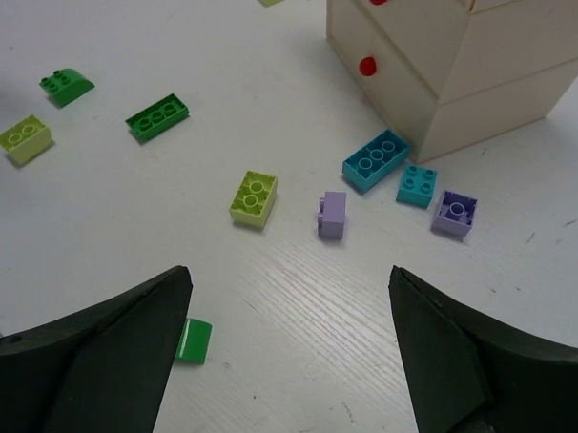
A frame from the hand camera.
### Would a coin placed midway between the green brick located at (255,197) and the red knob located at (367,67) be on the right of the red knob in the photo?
No.

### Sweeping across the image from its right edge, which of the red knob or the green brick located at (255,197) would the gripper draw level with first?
The red knob.

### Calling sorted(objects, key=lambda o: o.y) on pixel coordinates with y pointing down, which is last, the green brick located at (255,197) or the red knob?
The green brick.

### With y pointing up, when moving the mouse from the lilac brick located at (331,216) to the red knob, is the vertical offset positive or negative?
Positive.

